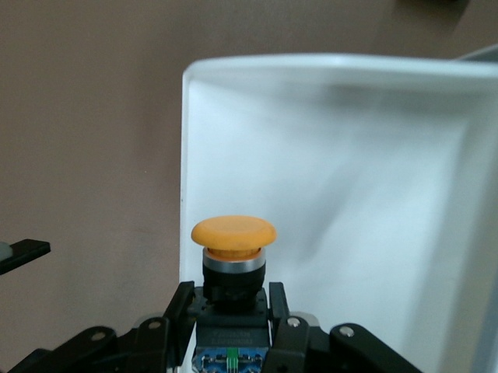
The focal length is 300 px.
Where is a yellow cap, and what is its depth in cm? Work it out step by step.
Location: (232, 236)
Edge pixels: (191, 236), (275, 236)
Size in the image = 275 - 191 = 84 px
Physical size ≈ 3.8 cm
Distance = focal length * physical size / size in the image = 300 * 3.8 / 84 = 13.6 cm
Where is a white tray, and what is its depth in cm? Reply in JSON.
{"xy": [366, 155], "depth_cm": 19.7}
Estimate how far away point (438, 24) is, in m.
0.360
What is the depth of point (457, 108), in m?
0.189
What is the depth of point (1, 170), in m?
0.423
